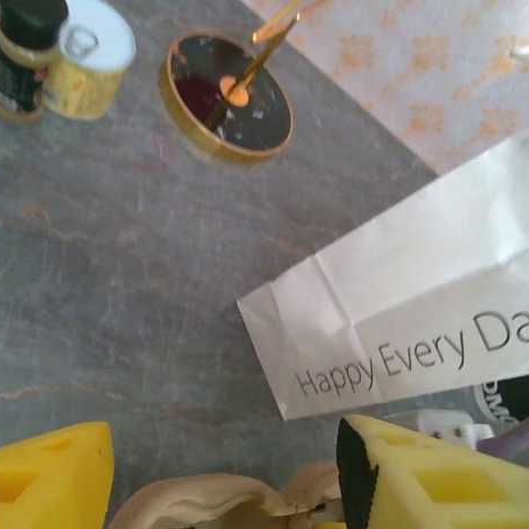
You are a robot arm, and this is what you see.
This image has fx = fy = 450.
### In standard image coordinates, is the x value of the small jar at x=24, y=57 greater than half the image width? Answer in JSON.
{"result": "no"}

### If the carrier at x=201, y=514 were nudged slightly to the right from the camera's view, would the carrier at x=201, y=514 and the small jar at x=24, y=57 end up further apart or closer together? Answer in JSON.
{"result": "further apart"}

### Cutting away the image from the top down, is the small jar at x=24, y=57 gone before the carrier at x=201, y=514? Answer in JSON.
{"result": "yes"}

### With sorted(objs, key=lambda o: -o.x), would the tin at x=94, y=57 appear after or before a detection at the image's centre column? Answer in JSON.
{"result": "after"}

